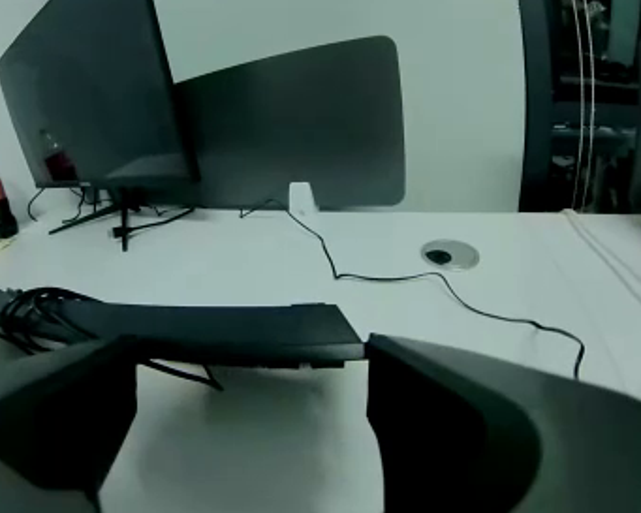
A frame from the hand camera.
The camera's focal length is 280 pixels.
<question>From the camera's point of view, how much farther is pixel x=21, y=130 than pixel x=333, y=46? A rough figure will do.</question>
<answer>88 mm.</answer>
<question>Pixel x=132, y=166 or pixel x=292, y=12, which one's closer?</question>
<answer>Pixel x=132, y=166.</answer>
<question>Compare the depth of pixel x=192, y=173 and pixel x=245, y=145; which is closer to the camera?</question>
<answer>Pixel x=192, y=173.</answer>
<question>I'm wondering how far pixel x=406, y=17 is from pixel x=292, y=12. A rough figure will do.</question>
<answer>233 mm.</answer>
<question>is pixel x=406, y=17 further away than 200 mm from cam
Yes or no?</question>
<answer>Yes.</answer>
